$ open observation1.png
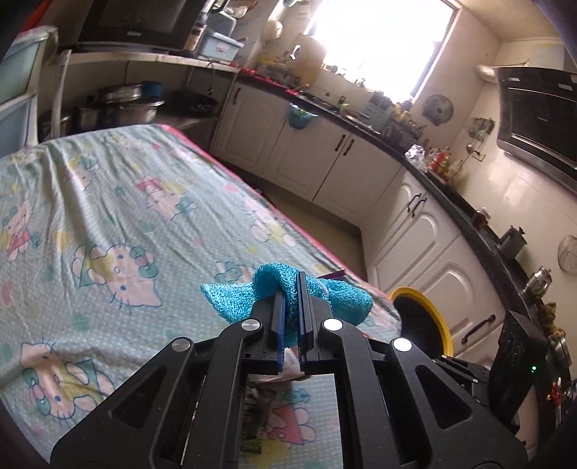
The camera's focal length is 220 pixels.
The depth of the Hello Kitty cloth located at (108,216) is 9.5 in.
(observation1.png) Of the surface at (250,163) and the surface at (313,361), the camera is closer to the surface at (313,361).
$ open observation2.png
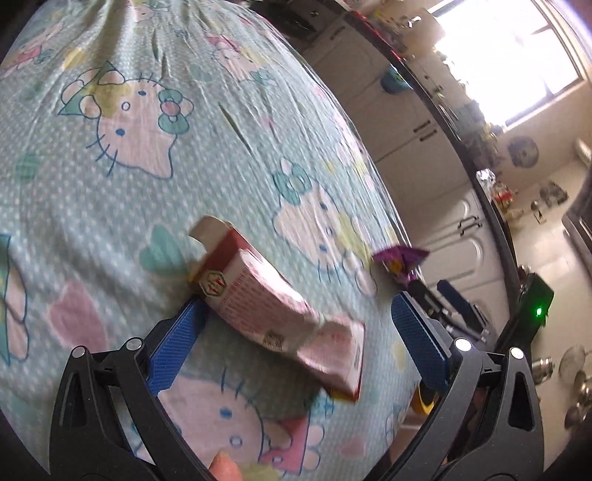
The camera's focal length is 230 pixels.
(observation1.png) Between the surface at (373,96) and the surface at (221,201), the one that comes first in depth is the surface at (221,201).
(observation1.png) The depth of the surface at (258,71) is 59.0 in.
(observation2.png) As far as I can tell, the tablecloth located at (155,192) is 4.3 in from the camera.
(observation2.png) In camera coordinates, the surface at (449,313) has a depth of 6.2 in.
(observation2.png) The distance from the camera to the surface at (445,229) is 39.2 in.
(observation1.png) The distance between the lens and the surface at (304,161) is 56.9 in.
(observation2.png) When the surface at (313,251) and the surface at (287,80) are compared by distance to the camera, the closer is the surface at (313,251).
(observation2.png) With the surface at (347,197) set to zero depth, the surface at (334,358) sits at -4.7 in.
